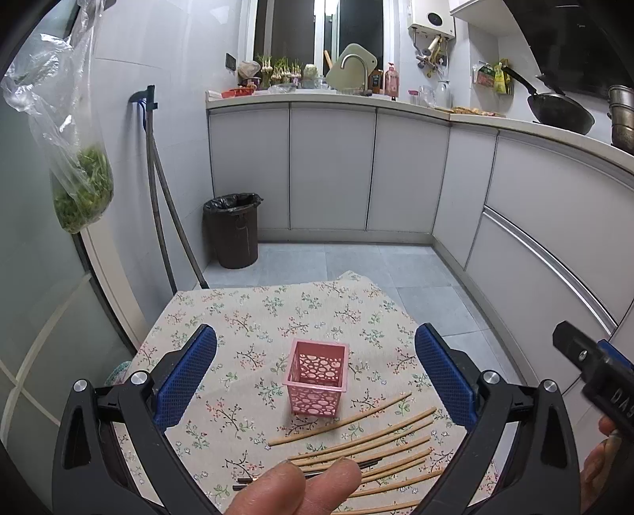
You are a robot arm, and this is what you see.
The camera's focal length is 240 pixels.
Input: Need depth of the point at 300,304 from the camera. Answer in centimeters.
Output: Roughly 51.6 centimeters.
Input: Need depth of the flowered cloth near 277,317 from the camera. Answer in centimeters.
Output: Roughly 48.5 centimeters.
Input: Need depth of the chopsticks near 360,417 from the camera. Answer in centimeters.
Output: Roughly 31.0 centimeters.
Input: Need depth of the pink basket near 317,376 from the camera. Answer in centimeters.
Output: Roughly 35.4 centimeters.
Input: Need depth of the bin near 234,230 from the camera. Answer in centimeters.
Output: Roughly 100.5 centimeters.
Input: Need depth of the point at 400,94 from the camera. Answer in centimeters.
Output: Roughly 134.8 centimeters.
